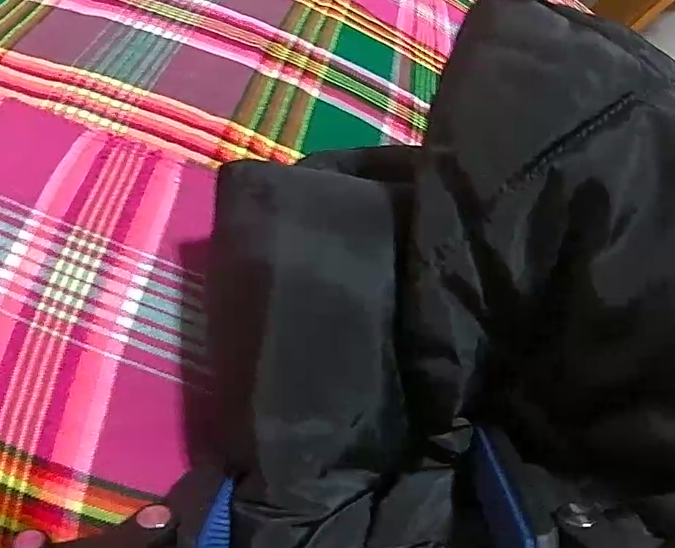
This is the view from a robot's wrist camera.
[INFO] closer one (the spot at pixel (489, 157), the spot at pixel (123, 211)): spot at pixel (489, 157)
[INFO] viewer distance to the spot at pixel (424, 301) (cm): 9.1
[INFO] the spot at pixel (50, 271) z distance from camera (cm): 10.5
[INFO] depth of the spot at pixel (181, 542) (cm): 6.7
[INFO] the spot at pixel (671, 12) camera distance (cm): 172.0
[INFO] the spot at pixel (29, 346) distance from viewpoint (cm): 9.4
[INFO] the spot at pixel (50, 271) / the spot at pixel (489, 157) distance (cm): 11.3
